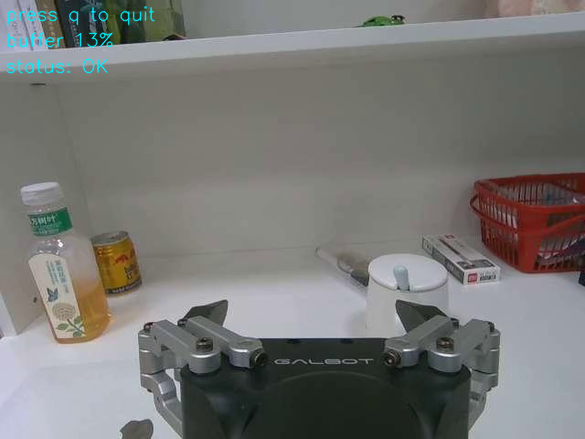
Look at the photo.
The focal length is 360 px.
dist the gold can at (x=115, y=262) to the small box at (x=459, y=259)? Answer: The gold can at (x=115, y=262) and the small box at (x=459, y=259) sit about 53.9 centimeters from each other.
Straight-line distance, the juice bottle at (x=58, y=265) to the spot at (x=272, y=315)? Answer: The segment joining the juice bottle at (x=58, y=265) and the spot at (x=272, y=315) has a length of 27.5 centimeters.
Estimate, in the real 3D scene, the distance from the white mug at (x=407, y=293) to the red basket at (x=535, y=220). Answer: From the white mug at (x=407, y=293) to the red basket at (x=535, y=220) it is 28.8 centimeters.
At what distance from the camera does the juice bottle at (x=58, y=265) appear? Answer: The distance from the camera to the juice bottle at (x=58, y=265) is 42.7 centimeters.
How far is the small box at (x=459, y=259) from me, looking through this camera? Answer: The camera's distance to the small box at (x=459, y=259) comes out to 56.9 centimeters.
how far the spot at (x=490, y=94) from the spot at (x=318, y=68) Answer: The segment joining the spot at (x=490, y=94) and the spot at (x=318, y=68) has a length of 30.6 centimeters.
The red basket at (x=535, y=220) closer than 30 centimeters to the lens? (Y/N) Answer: N
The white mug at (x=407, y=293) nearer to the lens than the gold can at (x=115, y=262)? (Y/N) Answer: Y
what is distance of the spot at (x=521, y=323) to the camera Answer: The camera's distance to the spot at (x=521, y=323) comes out to 44.5 centimeters.
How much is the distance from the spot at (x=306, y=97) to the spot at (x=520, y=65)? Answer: Straight-line distance, the spot at (x=306, y=97) to the spot at (x=520, y=65): 37.0 centimeters.
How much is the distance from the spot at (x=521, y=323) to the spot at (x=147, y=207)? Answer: The actual distance between the spot at (x=521, y=323) and the spot at (x=147, y=207) is close to 63.0 centimeters.
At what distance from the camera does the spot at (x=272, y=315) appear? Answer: Along the camera's viewing axis, the spot at (x=272, y=315) is 50.0 centimeters out.
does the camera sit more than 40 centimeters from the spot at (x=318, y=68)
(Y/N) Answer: Y
